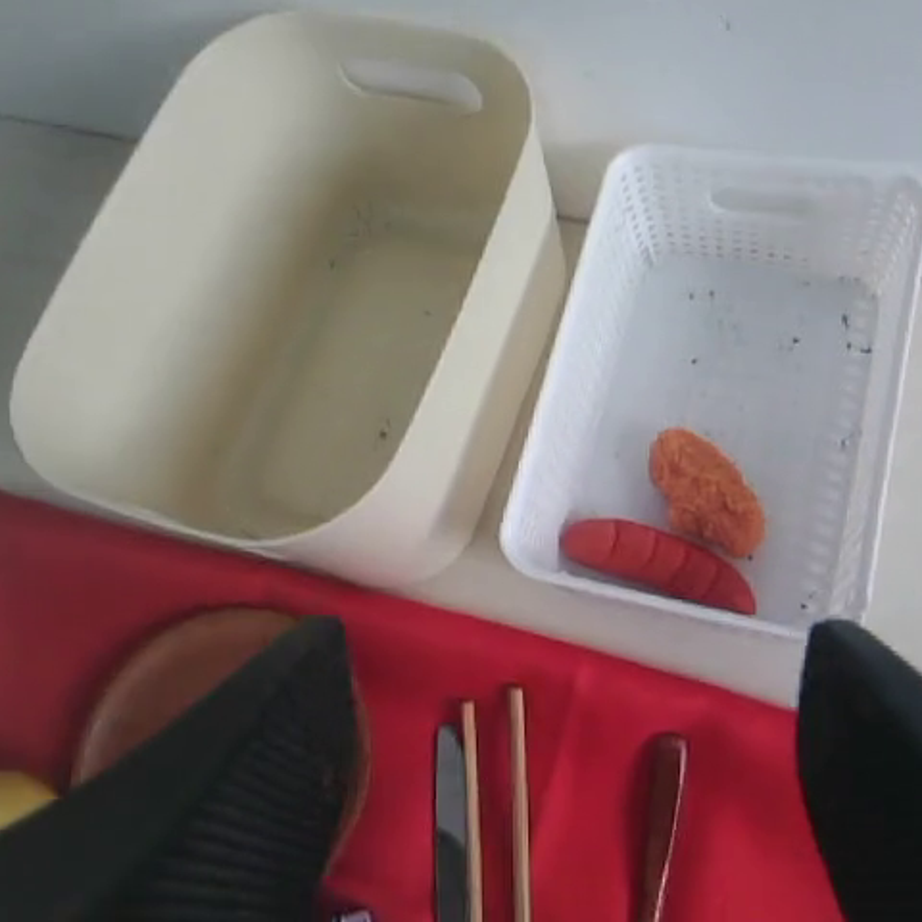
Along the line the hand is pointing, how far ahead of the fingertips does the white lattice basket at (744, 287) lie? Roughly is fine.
0.39 meters forward.

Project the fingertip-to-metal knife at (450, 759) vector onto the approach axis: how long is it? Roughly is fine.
I'd say 0.26 meters.

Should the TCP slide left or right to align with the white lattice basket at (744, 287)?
Confirmed: right.

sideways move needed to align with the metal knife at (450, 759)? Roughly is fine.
Looks like 0.05 meters to the left.

